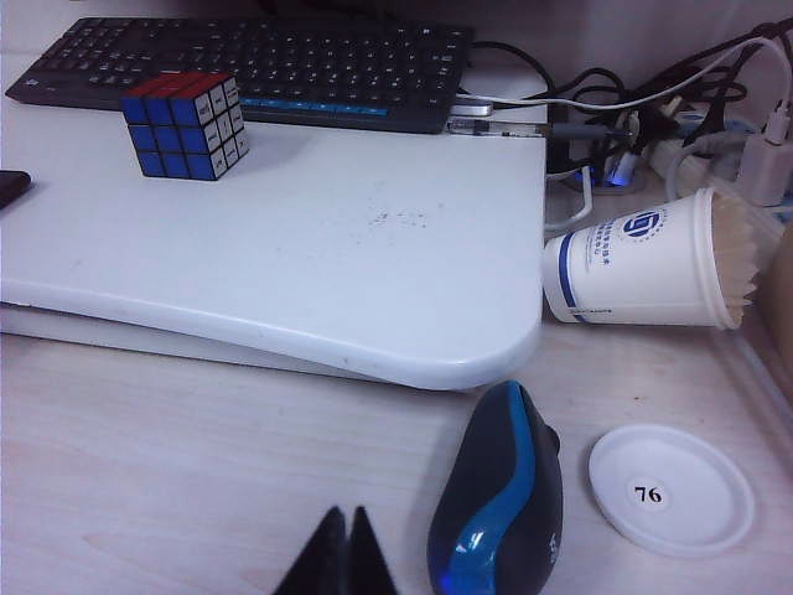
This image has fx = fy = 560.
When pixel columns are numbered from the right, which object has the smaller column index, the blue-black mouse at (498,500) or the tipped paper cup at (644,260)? the tipped paper cup
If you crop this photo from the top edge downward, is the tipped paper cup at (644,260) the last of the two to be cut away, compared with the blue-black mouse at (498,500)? no
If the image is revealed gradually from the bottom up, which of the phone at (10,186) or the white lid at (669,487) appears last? the phone
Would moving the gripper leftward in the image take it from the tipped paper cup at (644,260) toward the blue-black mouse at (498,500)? yes
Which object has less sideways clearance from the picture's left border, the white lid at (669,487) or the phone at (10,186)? the phone
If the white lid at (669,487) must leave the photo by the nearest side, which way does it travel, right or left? right
